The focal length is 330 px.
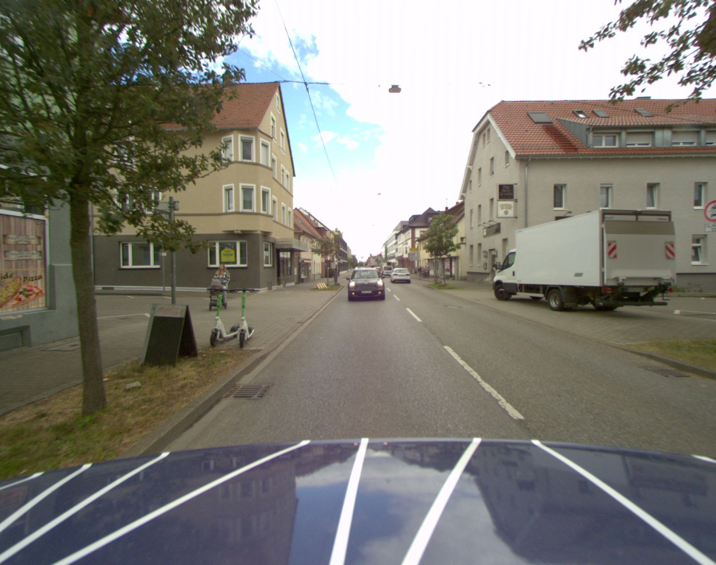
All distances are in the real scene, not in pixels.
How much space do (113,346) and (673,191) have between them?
27.8 metres

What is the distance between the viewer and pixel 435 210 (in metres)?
66.8

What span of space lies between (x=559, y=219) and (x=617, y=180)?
13.5 feet

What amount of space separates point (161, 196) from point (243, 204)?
1779 centimetres

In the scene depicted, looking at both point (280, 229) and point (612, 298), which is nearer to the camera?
point (612, 298)

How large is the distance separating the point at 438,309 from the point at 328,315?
13.9 feet

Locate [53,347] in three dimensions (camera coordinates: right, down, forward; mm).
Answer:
(-6278, 1335, 7054)

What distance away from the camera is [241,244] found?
20.5 metres

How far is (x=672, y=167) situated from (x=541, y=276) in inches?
623

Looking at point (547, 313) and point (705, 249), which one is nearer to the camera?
point (547, 313)

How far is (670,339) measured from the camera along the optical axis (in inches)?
278

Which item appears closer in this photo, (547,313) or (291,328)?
(291,328)

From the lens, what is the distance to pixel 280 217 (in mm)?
24996

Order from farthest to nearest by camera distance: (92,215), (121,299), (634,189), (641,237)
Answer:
1. (634,189)
2. (121,299)
3. (641,237)
4. (92,215)

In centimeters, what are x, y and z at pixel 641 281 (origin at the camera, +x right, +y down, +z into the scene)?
(760, -3, 872)

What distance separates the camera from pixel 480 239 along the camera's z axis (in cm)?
2678

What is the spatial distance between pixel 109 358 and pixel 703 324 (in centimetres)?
1435

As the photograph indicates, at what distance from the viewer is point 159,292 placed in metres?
20.0

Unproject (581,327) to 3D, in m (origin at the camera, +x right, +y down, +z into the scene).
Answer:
(6.01, 1.21, 8.82)

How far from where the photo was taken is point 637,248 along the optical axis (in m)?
8.73

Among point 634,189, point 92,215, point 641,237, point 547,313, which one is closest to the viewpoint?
point 92,215

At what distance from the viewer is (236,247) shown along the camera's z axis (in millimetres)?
25026

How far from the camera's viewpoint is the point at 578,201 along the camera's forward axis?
19.5 meters
